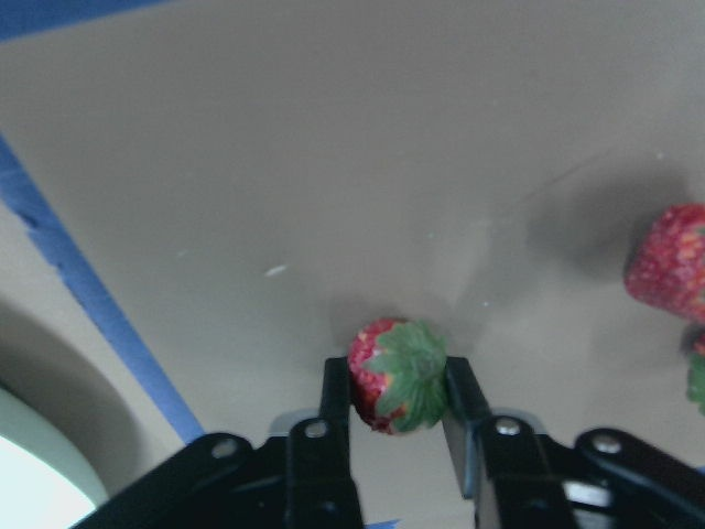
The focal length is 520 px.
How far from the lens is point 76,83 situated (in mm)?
104

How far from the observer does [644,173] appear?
0.129 metres

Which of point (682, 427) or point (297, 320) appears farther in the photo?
point (682, 427)

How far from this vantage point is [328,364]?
14.7cm

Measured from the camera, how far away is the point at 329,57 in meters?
0.105

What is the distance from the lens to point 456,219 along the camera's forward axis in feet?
0.435

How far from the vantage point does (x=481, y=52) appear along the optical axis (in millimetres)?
106

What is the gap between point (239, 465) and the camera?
0.104m

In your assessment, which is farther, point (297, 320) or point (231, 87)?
point (297, 320)

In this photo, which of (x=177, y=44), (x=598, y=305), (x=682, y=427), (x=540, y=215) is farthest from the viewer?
(x=682, y=427)

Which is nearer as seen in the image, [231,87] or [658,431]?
[231,87]

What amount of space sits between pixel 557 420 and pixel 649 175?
105mm

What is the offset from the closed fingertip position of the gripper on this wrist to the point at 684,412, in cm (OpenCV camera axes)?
(11.5, 2.0, 4.2)

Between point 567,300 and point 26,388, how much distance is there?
16.8cm

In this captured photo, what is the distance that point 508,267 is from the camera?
5.69 inches

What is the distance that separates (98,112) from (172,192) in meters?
0.023

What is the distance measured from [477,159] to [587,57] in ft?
0.101

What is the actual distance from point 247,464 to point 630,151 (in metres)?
0.114

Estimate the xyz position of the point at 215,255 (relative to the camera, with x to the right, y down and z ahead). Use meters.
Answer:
(-0.038, -0.002, 0.134)

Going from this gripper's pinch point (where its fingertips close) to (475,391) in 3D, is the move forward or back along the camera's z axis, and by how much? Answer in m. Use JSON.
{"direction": "back", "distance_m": 0.029}

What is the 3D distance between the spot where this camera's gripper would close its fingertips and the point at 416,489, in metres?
0.087

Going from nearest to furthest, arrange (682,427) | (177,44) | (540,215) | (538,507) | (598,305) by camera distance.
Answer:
(538,507), (177,44), (540,215), (598,305), (682,427)

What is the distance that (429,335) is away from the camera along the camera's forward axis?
147 mm

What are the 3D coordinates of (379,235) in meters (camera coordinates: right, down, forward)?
(0.005, -0.007, 0.134)

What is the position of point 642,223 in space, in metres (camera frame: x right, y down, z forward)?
(0.076, -0.011, 0.139)

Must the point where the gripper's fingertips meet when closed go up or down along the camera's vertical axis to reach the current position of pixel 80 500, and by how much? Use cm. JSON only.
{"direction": "down", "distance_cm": 3.2}

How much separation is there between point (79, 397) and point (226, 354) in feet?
0.167
